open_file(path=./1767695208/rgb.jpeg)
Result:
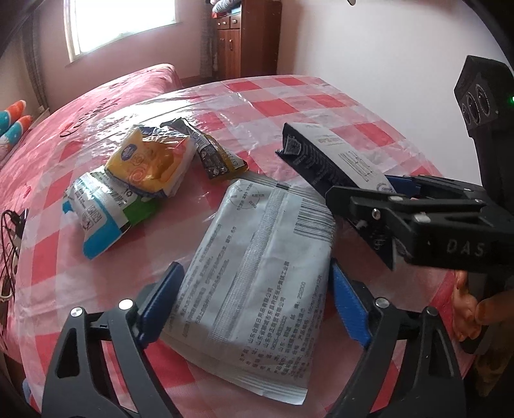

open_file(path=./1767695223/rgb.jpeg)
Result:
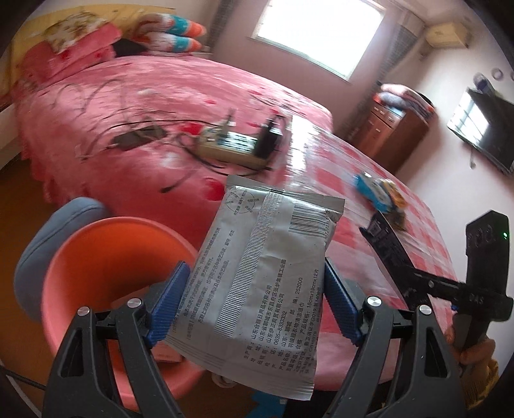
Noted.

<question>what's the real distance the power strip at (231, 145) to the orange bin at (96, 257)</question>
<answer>about 0.351 m</answer>
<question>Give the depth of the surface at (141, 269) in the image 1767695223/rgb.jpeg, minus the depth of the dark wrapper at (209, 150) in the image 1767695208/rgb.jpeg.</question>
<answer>0.101 m</answer>
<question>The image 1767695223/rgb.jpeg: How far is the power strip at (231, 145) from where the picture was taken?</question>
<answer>about 0.427 m</answer>
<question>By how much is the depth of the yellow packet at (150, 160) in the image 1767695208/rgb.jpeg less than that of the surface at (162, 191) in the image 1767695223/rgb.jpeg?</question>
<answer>0.164 m</answer>
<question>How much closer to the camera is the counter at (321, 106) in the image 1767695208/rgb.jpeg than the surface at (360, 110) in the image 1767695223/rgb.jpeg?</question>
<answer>1.804 m</answer>
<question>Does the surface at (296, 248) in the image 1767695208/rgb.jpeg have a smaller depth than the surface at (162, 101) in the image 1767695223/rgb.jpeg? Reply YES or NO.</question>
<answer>YES</answer>
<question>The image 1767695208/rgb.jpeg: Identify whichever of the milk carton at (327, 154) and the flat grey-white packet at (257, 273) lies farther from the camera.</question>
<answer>the milk carton</answer>
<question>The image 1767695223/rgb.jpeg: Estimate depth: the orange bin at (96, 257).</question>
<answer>about 0.196 m</answer>
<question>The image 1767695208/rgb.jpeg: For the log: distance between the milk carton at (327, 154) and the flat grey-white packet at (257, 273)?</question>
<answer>about 0.090 m</answer>
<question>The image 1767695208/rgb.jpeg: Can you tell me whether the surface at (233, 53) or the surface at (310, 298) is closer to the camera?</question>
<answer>the surface at (310, 298)</answer>
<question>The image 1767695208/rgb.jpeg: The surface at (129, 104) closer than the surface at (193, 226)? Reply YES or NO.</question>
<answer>NO</answer>
